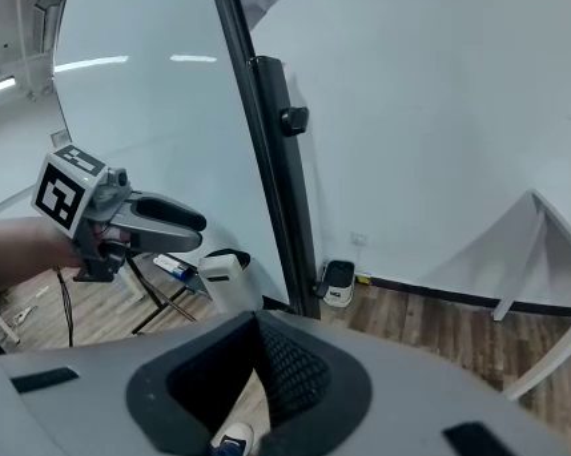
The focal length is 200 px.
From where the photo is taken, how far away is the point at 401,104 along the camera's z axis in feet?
2.480

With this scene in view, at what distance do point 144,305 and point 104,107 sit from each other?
1651mm

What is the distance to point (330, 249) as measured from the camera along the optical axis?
4.537 ft

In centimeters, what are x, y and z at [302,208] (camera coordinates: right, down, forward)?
(1.8, -2.0, 20.6)

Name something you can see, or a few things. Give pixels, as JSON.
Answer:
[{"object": "shoe", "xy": [233, 440]}]

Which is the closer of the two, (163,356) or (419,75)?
(163,356)

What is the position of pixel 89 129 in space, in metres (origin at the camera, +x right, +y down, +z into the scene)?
(-0.625, -0.319, 0.420)

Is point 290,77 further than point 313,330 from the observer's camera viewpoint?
Yes

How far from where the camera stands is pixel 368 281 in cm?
133.5

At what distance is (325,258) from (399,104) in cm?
104.6

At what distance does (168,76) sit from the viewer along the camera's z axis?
7.29 inches

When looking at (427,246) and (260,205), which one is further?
(427,246)

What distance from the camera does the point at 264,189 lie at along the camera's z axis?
0.701ft

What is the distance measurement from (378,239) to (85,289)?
113.31 inches

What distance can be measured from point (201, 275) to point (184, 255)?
8.70 inches

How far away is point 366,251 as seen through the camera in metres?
1.254

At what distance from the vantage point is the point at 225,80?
0.161 meters

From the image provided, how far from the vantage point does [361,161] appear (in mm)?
983
